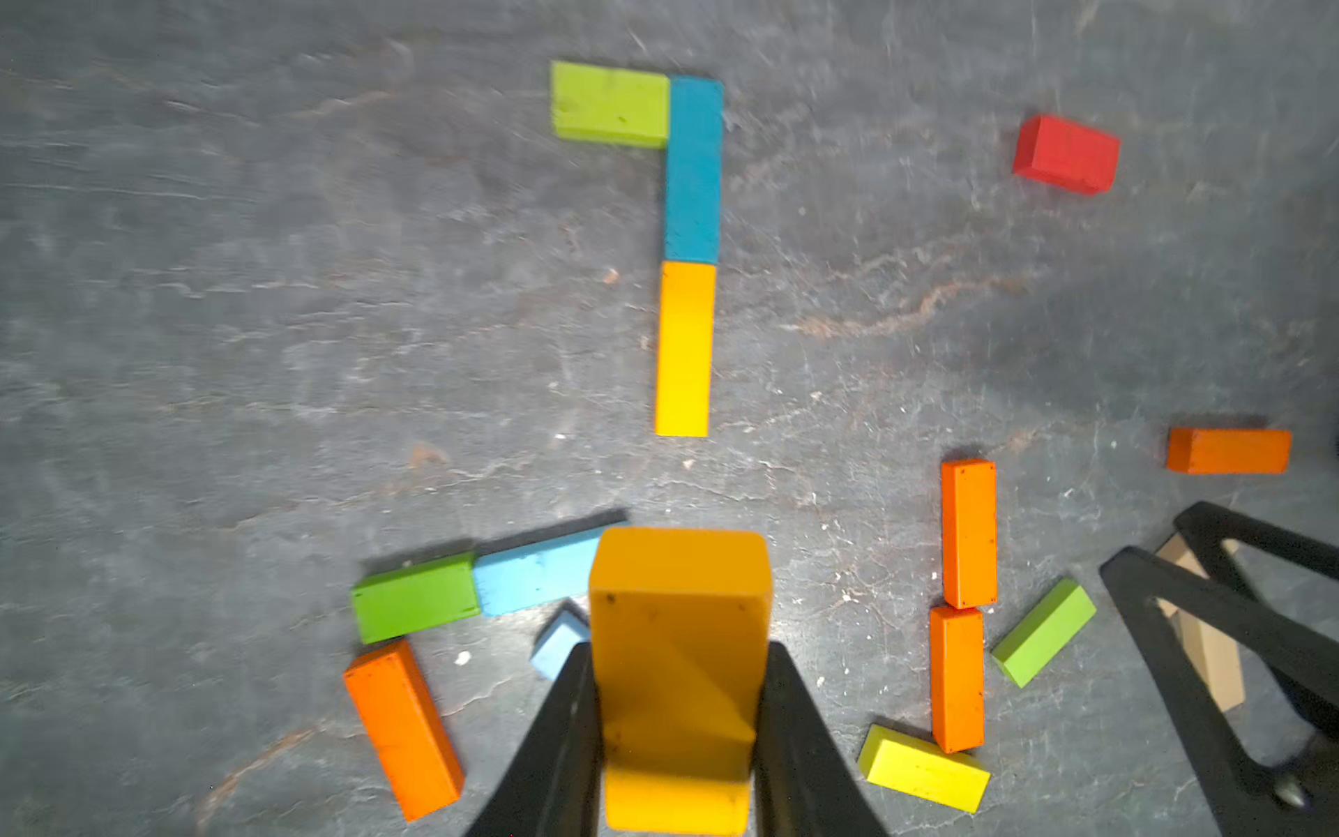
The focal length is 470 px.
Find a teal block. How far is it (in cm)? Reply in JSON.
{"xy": [694, 94], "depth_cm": 25.0}
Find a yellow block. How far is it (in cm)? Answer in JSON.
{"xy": [681, 585], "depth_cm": 7.4}
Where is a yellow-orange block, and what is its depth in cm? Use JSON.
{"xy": [685, 280], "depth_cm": 25.7}
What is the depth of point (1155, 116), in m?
0.314
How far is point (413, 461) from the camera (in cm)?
25.6
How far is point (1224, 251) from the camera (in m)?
0.332
